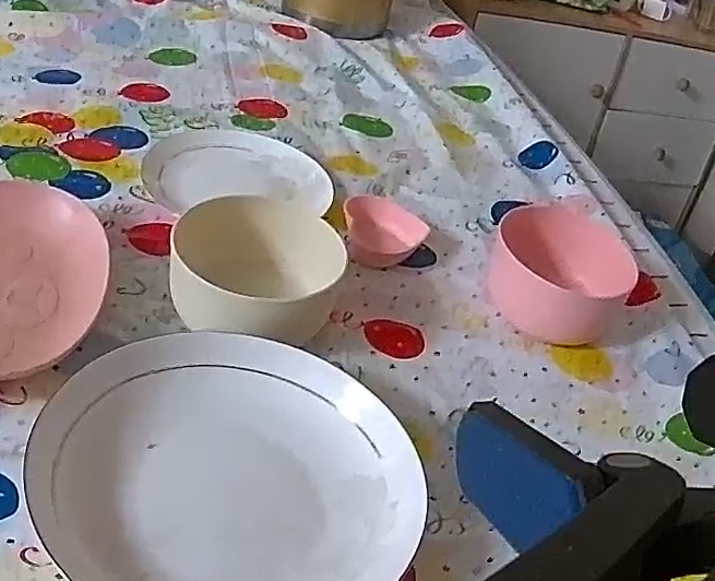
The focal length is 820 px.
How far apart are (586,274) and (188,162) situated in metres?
0.342

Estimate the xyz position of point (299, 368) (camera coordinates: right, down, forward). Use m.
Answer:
(-0.033, 0.045, 0.477)

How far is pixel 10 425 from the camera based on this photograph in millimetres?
423

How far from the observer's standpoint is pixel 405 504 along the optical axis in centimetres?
41.8

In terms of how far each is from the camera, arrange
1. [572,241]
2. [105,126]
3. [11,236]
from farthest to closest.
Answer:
[105,126] > [572,241] > [11,236]

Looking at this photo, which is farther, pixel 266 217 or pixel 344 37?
pixel 344 37

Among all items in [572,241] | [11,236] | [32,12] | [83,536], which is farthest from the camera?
[32,12]

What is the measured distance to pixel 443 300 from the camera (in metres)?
0.603

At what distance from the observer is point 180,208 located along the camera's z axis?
2.025ft

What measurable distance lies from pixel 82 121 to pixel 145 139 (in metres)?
0.063

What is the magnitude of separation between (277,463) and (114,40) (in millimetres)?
575

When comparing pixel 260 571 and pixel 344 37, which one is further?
pixel 344 37

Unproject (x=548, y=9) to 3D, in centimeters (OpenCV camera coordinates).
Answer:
(31.1, -42.6, 120.5)

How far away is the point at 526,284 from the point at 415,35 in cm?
56.0

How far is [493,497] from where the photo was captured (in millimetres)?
132

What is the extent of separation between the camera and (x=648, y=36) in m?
1.262

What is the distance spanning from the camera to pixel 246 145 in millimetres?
708

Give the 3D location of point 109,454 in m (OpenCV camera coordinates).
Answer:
(-0.130, 0.090, 0.419)

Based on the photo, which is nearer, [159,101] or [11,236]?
[11,236]

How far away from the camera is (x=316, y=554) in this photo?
40.7cm

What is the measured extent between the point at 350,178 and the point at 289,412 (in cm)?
28.8

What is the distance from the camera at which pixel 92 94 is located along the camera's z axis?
73.6cm

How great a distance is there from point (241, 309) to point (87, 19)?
53.0 centimetres
